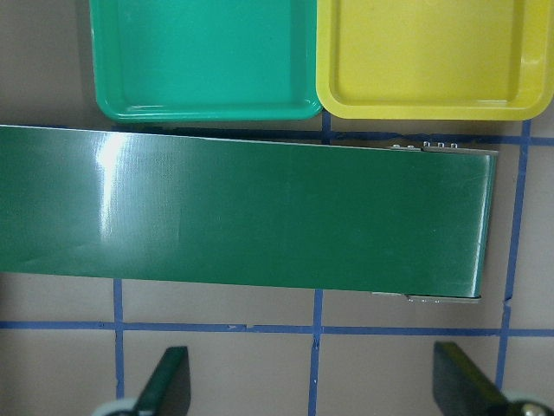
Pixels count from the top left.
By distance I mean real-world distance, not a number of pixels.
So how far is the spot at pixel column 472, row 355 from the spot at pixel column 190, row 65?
Around 19.4 in.

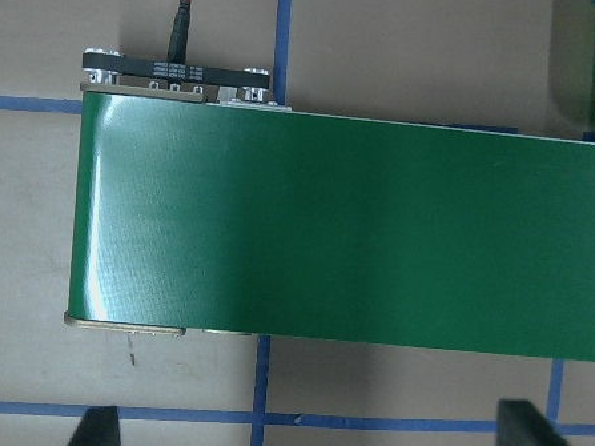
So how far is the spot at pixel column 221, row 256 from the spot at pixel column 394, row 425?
Around 8.7 in.

